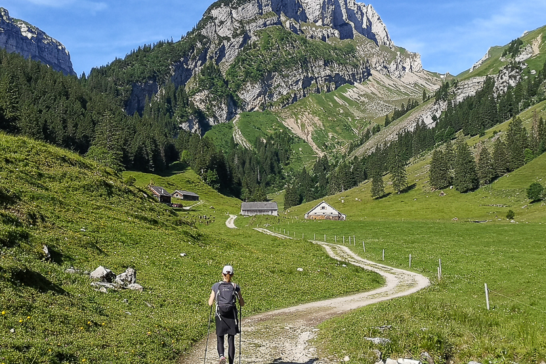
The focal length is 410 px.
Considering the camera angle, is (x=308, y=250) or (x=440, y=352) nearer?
(x=440, y=352)

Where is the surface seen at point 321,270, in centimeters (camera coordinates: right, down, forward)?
(473, 842, 3911)

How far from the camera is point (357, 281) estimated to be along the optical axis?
37.2 meters

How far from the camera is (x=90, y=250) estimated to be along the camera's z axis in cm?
2729

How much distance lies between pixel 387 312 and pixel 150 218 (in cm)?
2771

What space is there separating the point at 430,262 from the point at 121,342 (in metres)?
42.2

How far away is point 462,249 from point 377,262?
12.3 m

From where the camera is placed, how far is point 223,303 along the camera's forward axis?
45.3 ft

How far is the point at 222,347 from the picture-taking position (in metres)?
14.0

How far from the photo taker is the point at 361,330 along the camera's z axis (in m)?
18.8

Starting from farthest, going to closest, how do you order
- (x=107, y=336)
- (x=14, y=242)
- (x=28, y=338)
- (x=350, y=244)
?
1. (x=350, y=244)
2. (x=14, y=242)
3. (x=107, y=336)
4. (x=28, y=338)

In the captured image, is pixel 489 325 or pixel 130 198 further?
pixel 130 198

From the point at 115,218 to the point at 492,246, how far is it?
47326 millimetres

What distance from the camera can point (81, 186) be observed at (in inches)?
1644

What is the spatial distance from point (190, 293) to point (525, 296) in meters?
23.5

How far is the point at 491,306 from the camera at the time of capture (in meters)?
26.7

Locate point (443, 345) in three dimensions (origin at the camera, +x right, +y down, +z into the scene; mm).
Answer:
(7234, 6915, 17204)

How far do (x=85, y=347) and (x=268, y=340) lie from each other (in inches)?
302

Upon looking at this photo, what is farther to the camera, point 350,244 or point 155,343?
point 350,244

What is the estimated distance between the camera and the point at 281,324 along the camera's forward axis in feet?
71.7

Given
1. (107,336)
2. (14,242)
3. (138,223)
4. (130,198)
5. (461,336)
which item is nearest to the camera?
(107,336)

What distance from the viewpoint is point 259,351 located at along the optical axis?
662 inches

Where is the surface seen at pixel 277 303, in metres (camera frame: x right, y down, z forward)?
(0.34, 7.97, 27.08)
